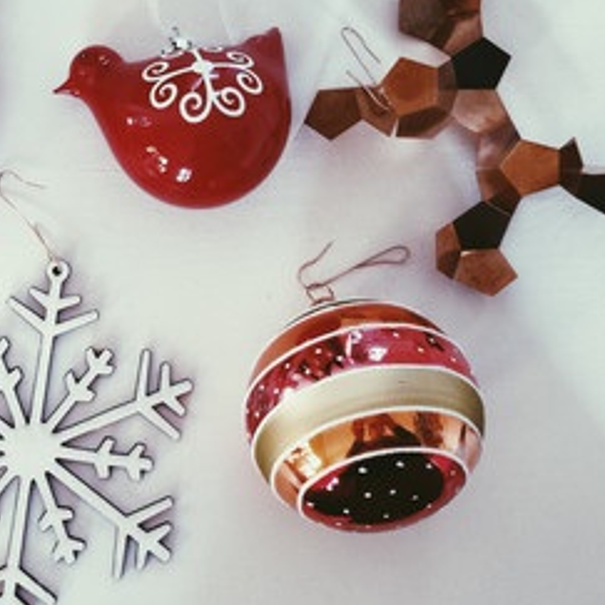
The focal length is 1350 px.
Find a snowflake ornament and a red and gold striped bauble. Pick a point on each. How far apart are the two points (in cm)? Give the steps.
Snowflake ornament: at (33, 451), depth ≈ 46.5 cm
Red and gold striped bauble: at (364, 417), depth ≈ 40.5 cm
Difference in the image plane ≈ 10.5 cm
Depth difference = 46.5 − 40.5 = 6.0 cm
Distance = √(difference in the image plane² + depth difference²) = √(10.5² + 6.0²) = 12.1 cm
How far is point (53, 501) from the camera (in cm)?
46.3
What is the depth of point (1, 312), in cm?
47.3
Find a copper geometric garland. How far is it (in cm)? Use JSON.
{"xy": [486, 120], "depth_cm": 47.3}
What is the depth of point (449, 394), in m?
0.41
